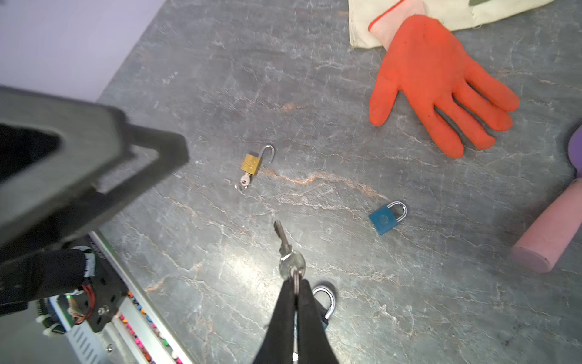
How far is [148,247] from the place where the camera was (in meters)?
0.326

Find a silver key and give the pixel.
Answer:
[285,248]

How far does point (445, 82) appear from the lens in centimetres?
23.9

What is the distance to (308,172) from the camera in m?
0.284

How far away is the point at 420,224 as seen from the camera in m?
0.235

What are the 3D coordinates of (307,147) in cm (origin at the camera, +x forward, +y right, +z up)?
(29.2, 1.9, 3.7)

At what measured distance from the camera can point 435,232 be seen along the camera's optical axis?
0.229m

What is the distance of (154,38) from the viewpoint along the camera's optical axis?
0.447 meters

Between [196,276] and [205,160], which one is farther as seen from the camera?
[205,160]

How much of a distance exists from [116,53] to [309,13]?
0.441 metres

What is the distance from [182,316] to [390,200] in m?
0.317

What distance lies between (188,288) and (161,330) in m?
0.066

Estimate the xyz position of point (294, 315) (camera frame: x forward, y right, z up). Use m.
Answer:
(0.072, 0.000, -0.046)

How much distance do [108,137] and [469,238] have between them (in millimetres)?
302

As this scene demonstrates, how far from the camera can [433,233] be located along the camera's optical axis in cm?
23.0

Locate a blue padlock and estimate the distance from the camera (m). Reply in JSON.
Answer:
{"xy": [386, 217], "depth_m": 0.236}

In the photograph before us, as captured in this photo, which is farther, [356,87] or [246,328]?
[356,87]

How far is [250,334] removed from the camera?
0.839 ft

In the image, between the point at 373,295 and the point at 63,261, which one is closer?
the point at 373,295

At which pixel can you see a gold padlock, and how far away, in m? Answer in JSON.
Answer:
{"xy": [250, 163], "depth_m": 0.300}
